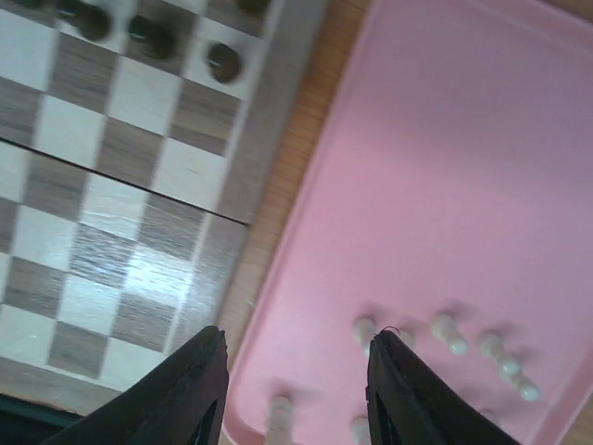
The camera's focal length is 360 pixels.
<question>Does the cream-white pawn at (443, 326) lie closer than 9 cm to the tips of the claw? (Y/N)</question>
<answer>N.</answer>
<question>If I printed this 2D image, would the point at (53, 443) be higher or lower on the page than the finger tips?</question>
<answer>The point at (53, 443) is lower in the 2D image.</answer>
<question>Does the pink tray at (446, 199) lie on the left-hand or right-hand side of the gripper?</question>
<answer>Looks like right.</answer>
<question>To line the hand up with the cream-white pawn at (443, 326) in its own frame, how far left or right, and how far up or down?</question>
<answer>Move 9.0 cm to the right and 8.8 cm down.</answer>
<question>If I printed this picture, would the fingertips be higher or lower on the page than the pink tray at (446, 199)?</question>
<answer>In the picture, the fingertips appear lower than the pink tray at (446, 199).</answer>
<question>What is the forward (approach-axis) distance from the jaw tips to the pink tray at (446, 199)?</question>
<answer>12.6 cm from the fingertips.</answer>
